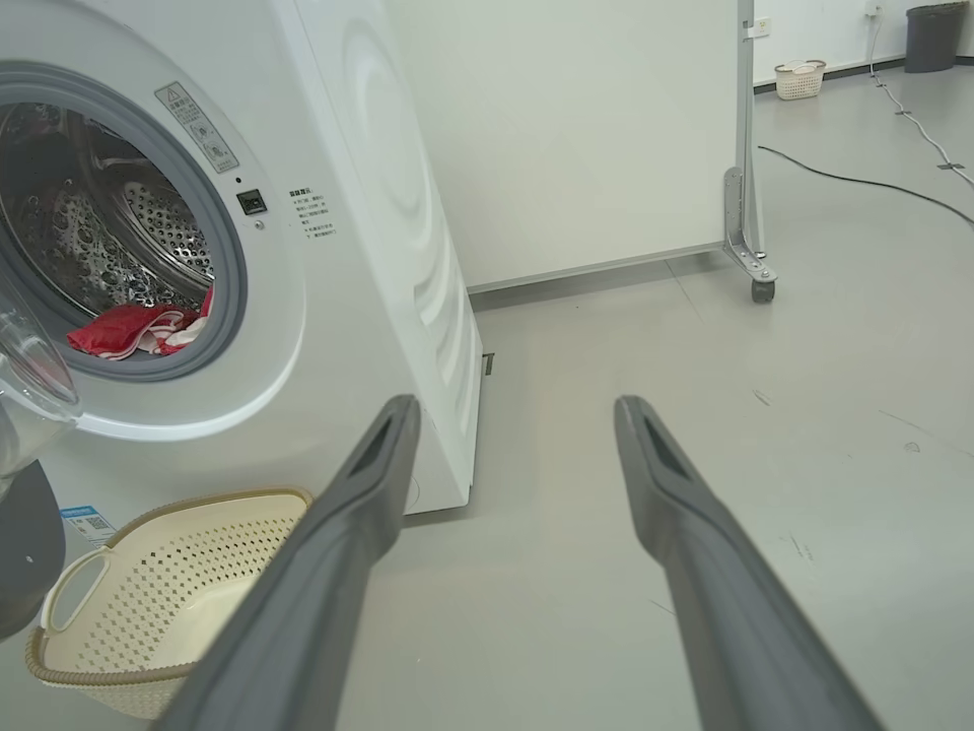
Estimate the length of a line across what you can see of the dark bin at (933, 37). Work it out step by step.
Actual size: about 22.4 cm
Edges: (907, 36), (959, 38)
Apparent size = sqrt((959 - 907)^2 + (38 - 36)^2) = 52 px
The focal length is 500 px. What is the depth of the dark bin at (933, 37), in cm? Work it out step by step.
Depth = focal length * actual size / apparent size = 500 * 22.4 / 52 = 215.4 cm
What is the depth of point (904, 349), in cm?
76.1
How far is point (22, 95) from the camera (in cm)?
38.8
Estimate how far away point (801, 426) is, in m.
0.680
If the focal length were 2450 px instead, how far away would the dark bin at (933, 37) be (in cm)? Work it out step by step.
Depth = focal length * actual size / apparent size = 2450 * 22.4 / 52 = 1055.4 cm
